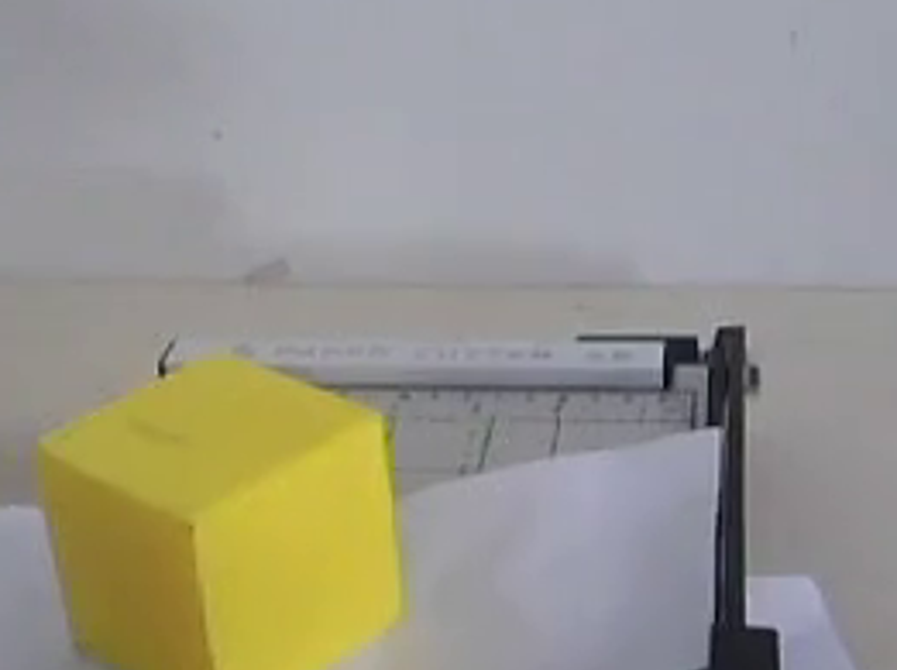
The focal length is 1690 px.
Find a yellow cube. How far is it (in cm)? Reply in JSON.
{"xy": [214, 506], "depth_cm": 37.2}
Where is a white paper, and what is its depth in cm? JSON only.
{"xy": [558, 575], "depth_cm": 43.5}
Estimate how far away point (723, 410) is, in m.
0.496
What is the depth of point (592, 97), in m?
0.644
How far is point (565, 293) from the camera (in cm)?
67.7
